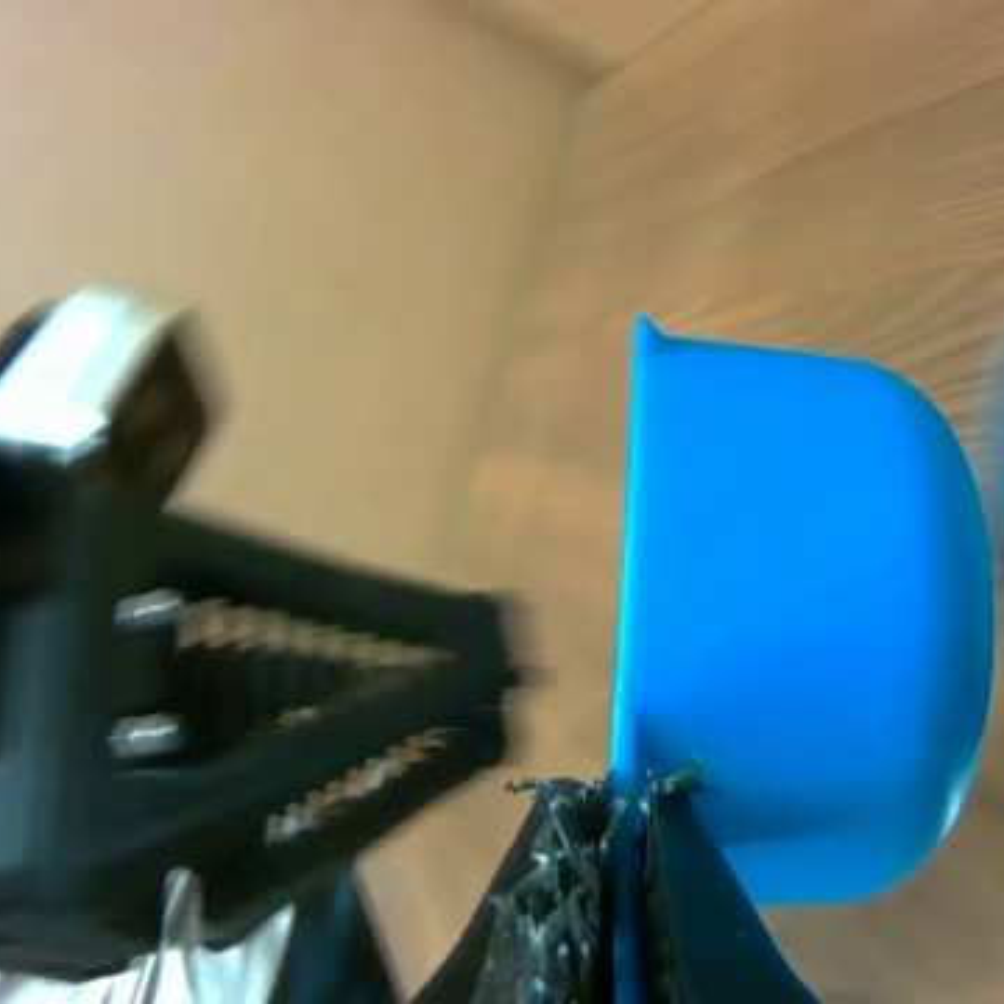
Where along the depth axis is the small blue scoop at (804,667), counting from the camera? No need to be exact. 10 cm.
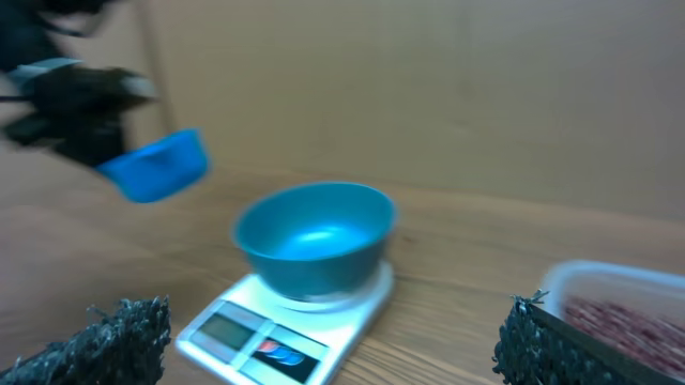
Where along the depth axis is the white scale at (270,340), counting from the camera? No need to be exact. 32 cm.
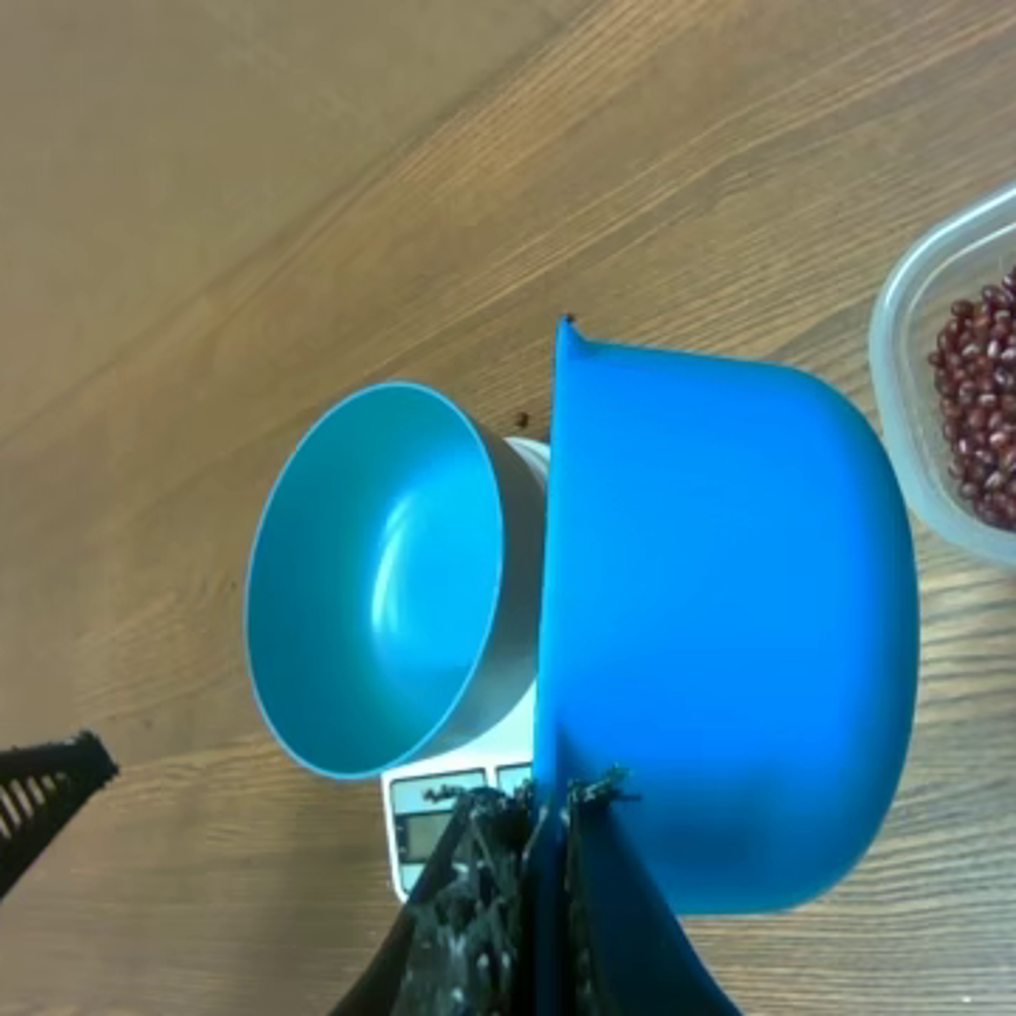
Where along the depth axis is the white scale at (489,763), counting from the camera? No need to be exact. 42 cm.
